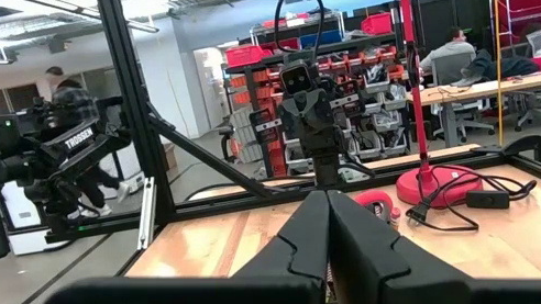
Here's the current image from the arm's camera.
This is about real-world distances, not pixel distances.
A straight line from the spot at pixel <287, 67> to the spot at pixel <243, 56> would be 2.09 meters long.
The depth at the spot at pixel <442, 268> is 0.06 meters.
The depth at the spot at pixel <342, 41> is 2.23 meters.
The estimated depth of the spot at pixel <403, 8> from the camera is 0.44 meters.
Of the spot at pixel <287, 67> and the spot at pixel <77, 205>, the one with the larger depth is the spot at pixel <77, 205>.
